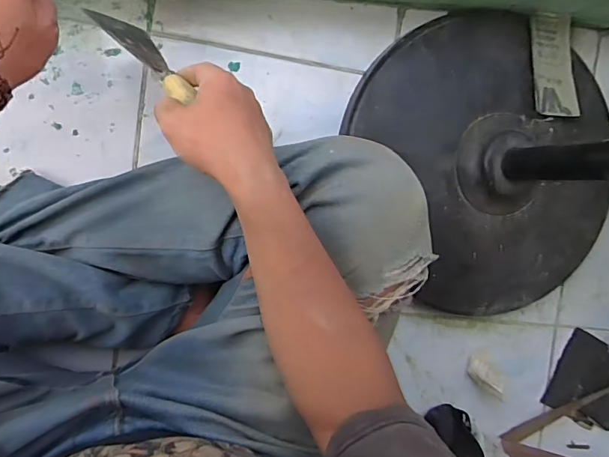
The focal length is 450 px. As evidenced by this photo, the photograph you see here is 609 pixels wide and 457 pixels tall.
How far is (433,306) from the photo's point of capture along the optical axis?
62.2 cm

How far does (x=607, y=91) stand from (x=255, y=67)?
1.732 ft

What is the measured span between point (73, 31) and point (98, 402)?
39.7 centimetres

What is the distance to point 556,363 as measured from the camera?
70.0 centimetres

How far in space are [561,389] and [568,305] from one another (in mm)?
127

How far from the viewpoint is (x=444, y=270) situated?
1.948 ft

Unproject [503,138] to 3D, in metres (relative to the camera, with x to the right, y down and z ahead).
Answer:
(0.237, -0.108, 0.557)

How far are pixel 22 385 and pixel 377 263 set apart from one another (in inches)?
12.74

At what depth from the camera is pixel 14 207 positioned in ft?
1.398

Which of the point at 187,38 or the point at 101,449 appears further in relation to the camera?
the point at 187,38

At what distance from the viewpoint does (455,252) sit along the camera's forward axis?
1.924 feet

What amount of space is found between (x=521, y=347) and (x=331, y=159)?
48.8 centimetres

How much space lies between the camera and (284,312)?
32.9 centimetres

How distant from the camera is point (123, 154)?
50.7cm

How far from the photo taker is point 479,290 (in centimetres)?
60.4

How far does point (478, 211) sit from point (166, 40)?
43.0 cm

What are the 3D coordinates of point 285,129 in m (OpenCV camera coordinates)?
(-0.024, -0.122, 0.554)

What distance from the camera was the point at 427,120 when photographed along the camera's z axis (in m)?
0.559

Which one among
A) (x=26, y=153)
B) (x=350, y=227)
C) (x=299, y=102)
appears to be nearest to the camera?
(x=350, y=227)

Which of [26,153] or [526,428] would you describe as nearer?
[26,153]

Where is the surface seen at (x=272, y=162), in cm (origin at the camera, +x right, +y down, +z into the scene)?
(-2.3, -4.7, 31.7)

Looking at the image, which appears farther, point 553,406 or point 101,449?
point 553,406

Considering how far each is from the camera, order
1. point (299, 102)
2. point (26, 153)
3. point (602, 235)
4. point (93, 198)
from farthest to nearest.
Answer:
point (602, 235) → point (299, 102) → point (26, 153) → point (93, 198)
